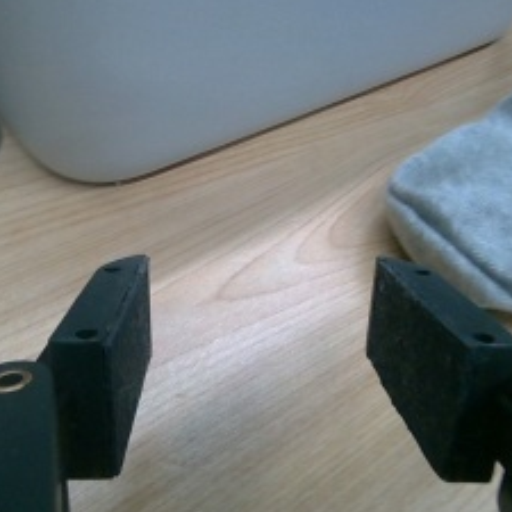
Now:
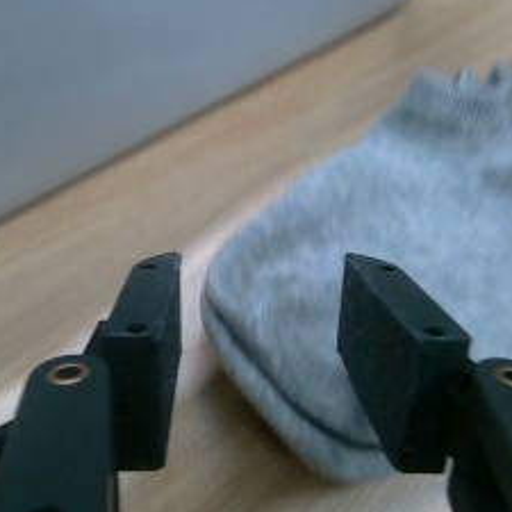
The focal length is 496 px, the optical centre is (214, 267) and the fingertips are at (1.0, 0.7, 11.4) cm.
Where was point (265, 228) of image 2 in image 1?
[423, 162]
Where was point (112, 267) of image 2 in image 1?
[298, 189]
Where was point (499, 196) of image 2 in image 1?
out of view
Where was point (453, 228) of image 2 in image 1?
out of view
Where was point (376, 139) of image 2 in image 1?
[494, 120]
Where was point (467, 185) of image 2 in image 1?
out of view
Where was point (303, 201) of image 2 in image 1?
[449, 149]
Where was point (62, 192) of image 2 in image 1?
[253, 139]
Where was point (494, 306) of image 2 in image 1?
out of view
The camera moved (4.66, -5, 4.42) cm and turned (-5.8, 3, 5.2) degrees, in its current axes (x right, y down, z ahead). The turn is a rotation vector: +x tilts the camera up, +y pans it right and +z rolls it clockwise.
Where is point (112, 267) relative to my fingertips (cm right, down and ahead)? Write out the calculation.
Match in image 1: (298, 189)
Lens distortion: small
With the camera's turn undone = (298, 189) rotated by (5.8, -3, -5.2) degrees = (263, 131)
Parallax in x = 263 - 112 = 151 px
Pixels from centre = 263 - 214 = 49 px
Depth = (focal length * move right - pixels from centre * move ahead) / parallax = (496 * 4.66 - 49 * 4.42) / 151 = (2311.36 - 216.58) / 151 = 2094.78 / 151 = 13.9 cm
Right of the camera = (x - centre x) * depth / focal length = (112 - 214) * 13.9 / 496 = -2.9 cm
Down from the camera = (y - centre y) * depth / focal length = (267 - 267) * 13.9 / 496 = 0.0 cm
Offset = (right, down, depth) - fingertips = (-2.9, 0.0, 13.9) - (1.0, 0.7, 11.4) = (-3.9, -0.7, 2.5) cm
Is that point where the fingertips would close? no
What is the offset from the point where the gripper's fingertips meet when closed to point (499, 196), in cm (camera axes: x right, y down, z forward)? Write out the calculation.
Match in image 1: out of view, so can't triangulate
Estimated depth ≈ 14.8 cm
Right of the camera = (x - centre x) * depth / focal length = (499 - 214) * 14.8 / 496 = 8.5 cm
Down from the camera = (y - centre y) * depth / focal length = (196 - 267) * 14.8 / 496 = -2.1 cm
Offset = (right, down, depth) - fingertips = (8.5, -2.1, 14.8) - (1.0, 0.7, 11.4) = (7.5, -2.8, 3.4) cm
Is that point where the fingertips would close? no
